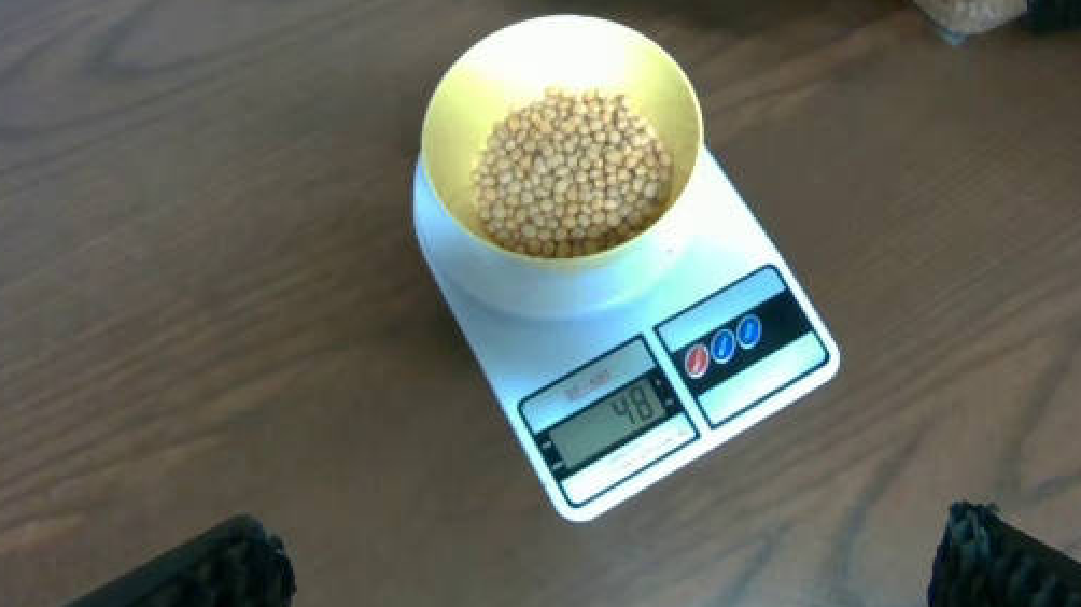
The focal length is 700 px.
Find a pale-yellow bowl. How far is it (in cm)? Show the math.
Location: (576, 52)
Edge pixels: (423, 139), (700, 139)
Apparent size = 700 − 423 = 277 px
Real size ≈ 12.0 cm
Distance = focal length × real size ÷ apparent size = 700 × 12.0 ÷ 277 = 30.3 cm
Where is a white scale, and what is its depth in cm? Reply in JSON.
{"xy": [634, 384], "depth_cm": 32.7}
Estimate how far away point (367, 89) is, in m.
0.406
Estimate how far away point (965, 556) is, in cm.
9.6
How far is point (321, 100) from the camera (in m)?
0.404
